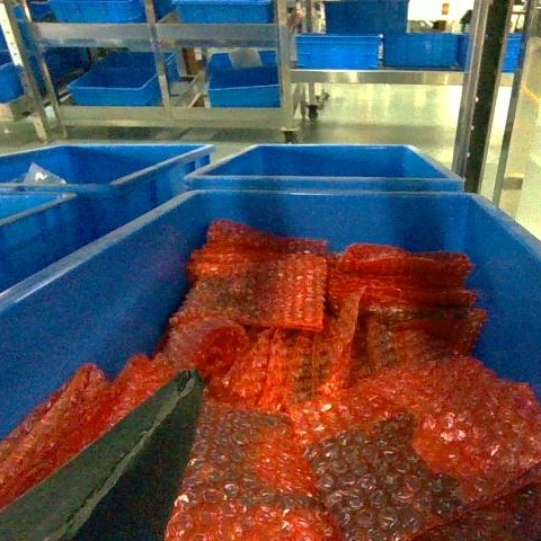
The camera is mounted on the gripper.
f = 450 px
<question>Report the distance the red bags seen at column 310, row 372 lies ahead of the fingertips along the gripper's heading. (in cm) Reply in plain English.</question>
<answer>Moving straight along its axis, the tool tip reaches the level of the red bags seen at column 310, row 372 after 18.2 centimetres.</answer>
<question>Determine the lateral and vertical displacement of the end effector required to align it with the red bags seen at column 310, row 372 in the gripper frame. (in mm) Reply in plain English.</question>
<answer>In the gripper frame, pointing the fingers straight at the red bags seen at column 310, row 372 calls for a shift of 32 millimetres to the left and 159 millimetres down.</answer>
